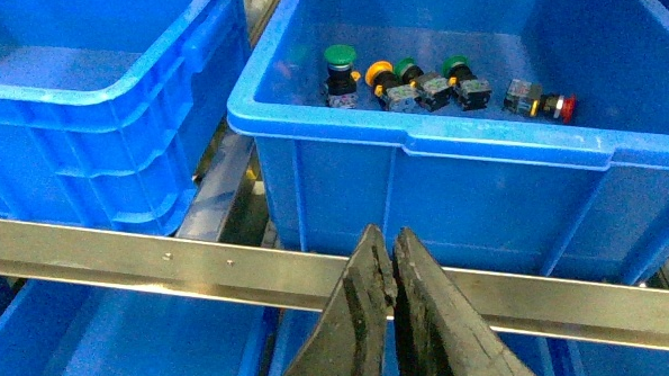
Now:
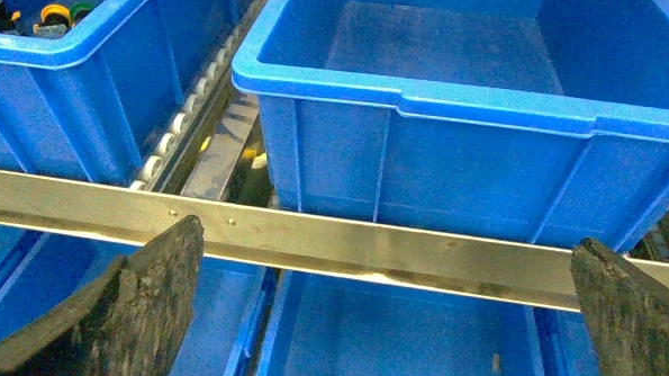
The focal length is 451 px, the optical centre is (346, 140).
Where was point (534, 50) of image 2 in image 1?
[531, 67]
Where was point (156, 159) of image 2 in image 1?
hidden
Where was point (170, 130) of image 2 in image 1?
hidden
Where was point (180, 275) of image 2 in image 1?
on the gripper
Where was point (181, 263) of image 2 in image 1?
on the gripper
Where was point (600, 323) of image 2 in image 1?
on the gripper
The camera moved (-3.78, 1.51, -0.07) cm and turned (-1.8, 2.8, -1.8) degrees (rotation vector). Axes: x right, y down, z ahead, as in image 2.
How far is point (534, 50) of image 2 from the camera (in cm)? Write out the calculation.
Same point in image 1: (531, 67)
Lens distortion: small
With the camera's turn undone = (531, 67) rotated by (1.8, -2.8, 1.8) degrees = (509, 59)
Parallax in x = 509 - 534 = -25 px
Pixels from centre = 509 - 346 = 163 px
Depth = (focal length × move right - pixels from centre × move ahead) / parallax = (451 × (-3.78) - 163 × (-0.07)) / (-25) = (-1704.78 - (-11.41)) / (-25) = -1693.37 / (-25) = 67.7 cm
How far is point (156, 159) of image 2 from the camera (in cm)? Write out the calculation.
Same point in image 1: hidden, so can't triangulate
Depth by eye ≈ 44.2 cm
